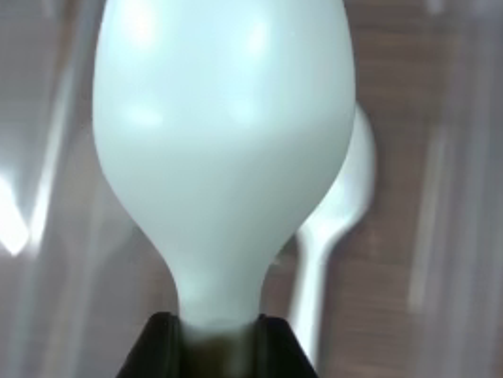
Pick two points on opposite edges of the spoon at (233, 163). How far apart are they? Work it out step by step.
True size ≈ 3.5 cm
Endpoints: (101, 163), (341, 163)
Size in pixels = 341 - 101 = 240 px
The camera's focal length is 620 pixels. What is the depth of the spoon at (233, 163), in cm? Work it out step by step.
Depth = focal length × true size / size in pixels = 620 × 3.5 / 240 = 9.0 cm
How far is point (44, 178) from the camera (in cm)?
29.2
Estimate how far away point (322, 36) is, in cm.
8.7
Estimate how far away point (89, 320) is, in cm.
27.6
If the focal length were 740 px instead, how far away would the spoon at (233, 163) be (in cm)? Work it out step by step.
Depth = focal length × true size / size in pixels = 740 × 3.5 / 240 = 10.8 cm
